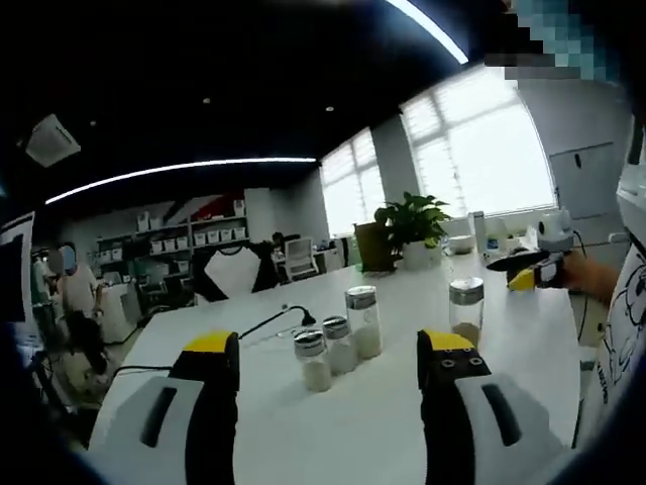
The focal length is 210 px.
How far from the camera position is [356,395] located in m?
0.237

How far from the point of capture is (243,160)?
3.510 m

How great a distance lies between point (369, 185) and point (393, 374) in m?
3.410

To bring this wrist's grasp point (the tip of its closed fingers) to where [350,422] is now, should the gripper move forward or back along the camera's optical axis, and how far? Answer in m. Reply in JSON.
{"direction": "forward", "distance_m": 0.060}

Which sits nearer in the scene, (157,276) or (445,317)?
(445,317)

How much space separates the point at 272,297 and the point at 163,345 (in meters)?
0.539

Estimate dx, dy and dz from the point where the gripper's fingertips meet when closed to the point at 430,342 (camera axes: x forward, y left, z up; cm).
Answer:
(-3.8, -5.1, 0.1)

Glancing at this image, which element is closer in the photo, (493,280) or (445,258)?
(493,280)

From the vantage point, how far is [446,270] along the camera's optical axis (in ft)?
2.654

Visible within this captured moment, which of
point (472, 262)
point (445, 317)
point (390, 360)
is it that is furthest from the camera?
point (472, 262)

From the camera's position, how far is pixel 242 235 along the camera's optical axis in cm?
476.2

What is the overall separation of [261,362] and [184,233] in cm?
506.6

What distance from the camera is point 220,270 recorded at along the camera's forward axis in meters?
1.019

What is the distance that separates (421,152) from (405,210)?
2037 mm

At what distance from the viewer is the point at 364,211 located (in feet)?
11.942

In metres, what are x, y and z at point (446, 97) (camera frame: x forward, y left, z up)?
(1.940, -1.476, 1.806)

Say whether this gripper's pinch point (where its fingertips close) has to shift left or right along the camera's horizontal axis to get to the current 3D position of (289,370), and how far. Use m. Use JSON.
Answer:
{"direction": "left", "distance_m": 0.071}

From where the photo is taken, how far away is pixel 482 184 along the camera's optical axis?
188.2cm

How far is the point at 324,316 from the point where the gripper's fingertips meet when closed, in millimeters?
486

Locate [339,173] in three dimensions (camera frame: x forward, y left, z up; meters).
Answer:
(4.051, -0.186, 1.317)

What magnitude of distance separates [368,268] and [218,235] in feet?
14.343

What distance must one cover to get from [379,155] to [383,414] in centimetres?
334.4

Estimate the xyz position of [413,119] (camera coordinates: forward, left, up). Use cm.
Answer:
(246.4, -116.2, 168.1)

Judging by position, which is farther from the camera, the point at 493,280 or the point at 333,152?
the point at 333,152

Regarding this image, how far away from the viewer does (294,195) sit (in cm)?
554.7

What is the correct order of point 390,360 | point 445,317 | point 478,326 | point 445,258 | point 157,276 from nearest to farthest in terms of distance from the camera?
1. point 478,326
2. point 390,360
3. point 445,317
4. point 445,258
5. point 157,276

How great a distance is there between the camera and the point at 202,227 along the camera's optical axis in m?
4.361
